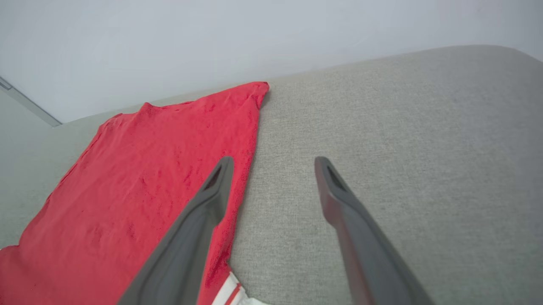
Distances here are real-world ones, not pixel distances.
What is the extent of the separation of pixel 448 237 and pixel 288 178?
0.14 m

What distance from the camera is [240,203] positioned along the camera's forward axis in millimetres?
211

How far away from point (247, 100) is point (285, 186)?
0.15m

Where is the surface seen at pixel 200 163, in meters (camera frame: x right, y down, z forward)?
(-0.088, 0.017, 0.260)

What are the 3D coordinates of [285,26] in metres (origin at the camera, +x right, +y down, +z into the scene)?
(0.034, -0.282, 0.467)

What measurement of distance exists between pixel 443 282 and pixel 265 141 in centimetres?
20.5

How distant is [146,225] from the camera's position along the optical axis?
0.22 meters

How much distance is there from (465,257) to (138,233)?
0.974ft

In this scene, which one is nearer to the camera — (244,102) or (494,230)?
(494,230)

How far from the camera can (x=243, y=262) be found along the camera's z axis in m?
0.18

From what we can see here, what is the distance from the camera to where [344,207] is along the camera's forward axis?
7.7 cm

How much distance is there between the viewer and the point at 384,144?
0.22m

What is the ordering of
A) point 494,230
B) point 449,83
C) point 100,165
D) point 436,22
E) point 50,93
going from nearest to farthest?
1. point 494,230
2. point 449,83
3. point 100,165
4. point 436,22
5. point 50,93

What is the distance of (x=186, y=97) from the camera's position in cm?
41.5

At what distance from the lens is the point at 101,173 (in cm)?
30.4

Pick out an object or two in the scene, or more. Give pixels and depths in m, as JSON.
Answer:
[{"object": "garment", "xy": [148, 177], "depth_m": 0.270}]

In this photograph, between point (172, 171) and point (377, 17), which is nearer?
point (172, 171)

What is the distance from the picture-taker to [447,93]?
24.6cm
